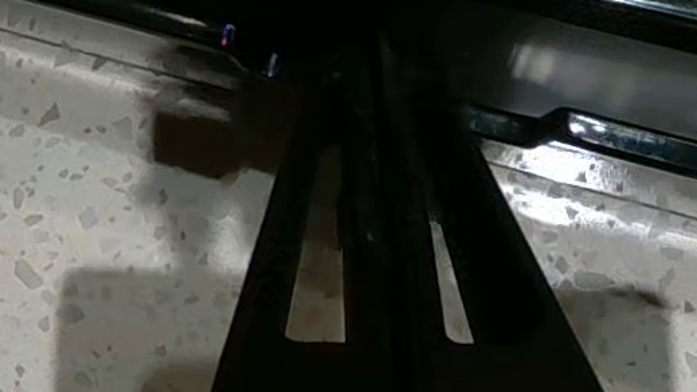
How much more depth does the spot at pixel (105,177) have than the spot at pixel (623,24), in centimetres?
The gap is 7.0 centimetres.
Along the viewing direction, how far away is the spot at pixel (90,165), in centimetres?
I'd estimate 17.5 centimetres.
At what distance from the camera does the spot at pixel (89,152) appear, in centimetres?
17.6 centimetres or so.
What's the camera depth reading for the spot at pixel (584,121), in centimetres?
About 11.3 centimetres.
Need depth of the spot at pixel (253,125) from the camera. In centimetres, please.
That's 17.4 centimetres.
